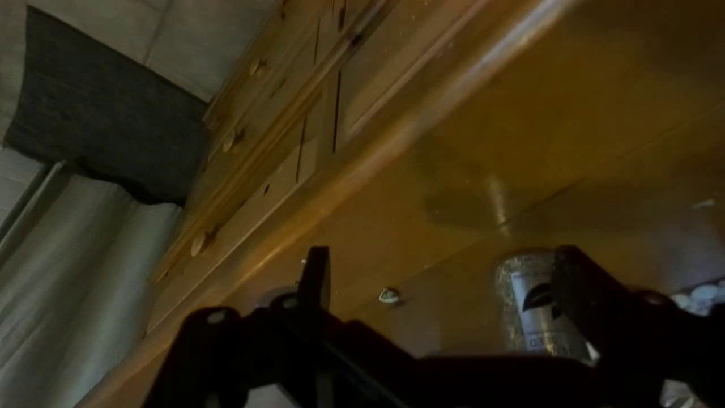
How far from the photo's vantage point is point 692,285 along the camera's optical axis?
0.290 metres

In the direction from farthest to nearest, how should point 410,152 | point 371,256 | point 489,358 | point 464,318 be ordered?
point 464,318
point 371,256
point 410,152
point 489,358

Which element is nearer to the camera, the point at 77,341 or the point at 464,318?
the point at 464,318

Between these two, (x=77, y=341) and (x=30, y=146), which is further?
(x=30, y=146)

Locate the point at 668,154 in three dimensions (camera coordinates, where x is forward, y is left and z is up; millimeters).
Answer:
(189, -138, 24)

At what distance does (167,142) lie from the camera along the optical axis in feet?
4.165

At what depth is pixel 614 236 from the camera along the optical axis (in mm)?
242

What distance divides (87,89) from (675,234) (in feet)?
4.399

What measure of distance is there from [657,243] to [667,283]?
62mm

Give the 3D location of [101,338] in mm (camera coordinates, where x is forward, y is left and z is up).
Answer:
(1079, 683, -341)

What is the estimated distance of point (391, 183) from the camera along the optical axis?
208 mm

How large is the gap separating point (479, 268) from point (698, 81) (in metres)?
0.152

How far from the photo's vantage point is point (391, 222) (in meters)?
0.233

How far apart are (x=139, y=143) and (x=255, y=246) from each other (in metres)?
1.194

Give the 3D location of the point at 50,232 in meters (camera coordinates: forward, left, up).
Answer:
(1.182, 0.893, -0.074)

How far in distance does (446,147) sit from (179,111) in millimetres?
1173

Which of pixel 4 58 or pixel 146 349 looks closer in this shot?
pixel 146 349

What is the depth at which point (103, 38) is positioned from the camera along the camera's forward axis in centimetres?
103.5

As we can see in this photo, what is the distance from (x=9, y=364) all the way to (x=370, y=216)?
1.179 metres

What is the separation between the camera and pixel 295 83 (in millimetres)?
540

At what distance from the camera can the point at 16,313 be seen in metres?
1.034

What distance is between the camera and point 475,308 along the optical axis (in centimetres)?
32.0

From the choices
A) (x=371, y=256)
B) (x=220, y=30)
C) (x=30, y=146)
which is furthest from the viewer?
(x=30, y=146)
